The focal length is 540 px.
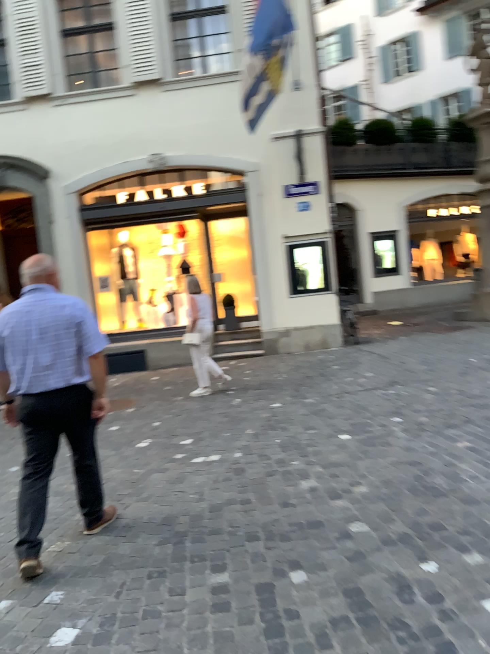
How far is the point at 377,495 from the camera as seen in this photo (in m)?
3.20

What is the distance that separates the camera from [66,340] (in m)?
2.94

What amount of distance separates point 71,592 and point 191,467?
165 centimetres

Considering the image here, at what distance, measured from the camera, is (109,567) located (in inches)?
110

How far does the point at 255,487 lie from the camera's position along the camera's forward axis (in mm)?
3592

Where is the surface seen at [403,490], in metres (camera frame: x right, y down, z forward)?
(0.95, 1.01, 3.22)

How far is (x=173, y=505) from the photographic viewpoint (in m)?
3.48

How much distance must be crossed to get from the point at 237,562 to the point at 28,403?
4.46ft

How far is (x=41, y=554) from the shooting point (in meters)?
3.02

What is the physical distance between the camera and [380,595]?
2260 mm

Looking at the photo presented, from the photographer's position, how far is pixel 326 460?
3918 mm

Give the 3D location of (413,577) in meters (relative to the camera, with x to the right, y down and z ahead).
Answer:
(0.73, 1.11, 2.35)

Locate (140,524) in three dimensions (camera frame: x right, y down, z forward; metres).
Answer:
(-0.62, 1.23, 3.28)

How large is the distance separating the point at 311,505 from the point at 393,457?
0.89m

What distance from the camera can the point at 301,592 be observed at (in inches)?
92.6

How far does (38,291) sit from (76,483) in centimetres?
115
